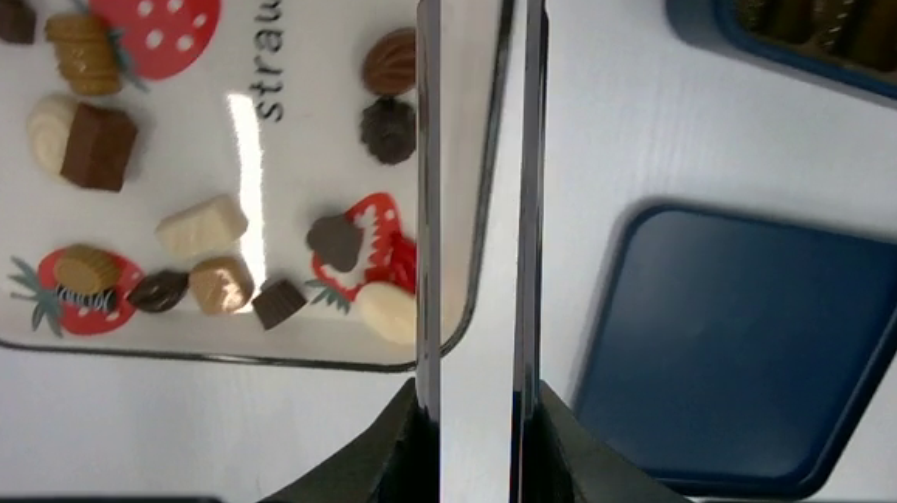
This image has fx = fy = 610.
**Question:** Compared with the right side of the image, does the left side show more or less of the dark oval chocolate near (163,290)?
**Answer:** more

**Question:** Dragging the strawberry-print tray near (242,42) to the right in the image: away from the centre or toward the centre?
**Answer:** toward the centre

**Question:** Suppose two copies of the dark oval chocolate near (163,290) slid sideways at the same speed in opposite directions. Which way, left or right, is the one that exits the photo last going?
**Answer:** right

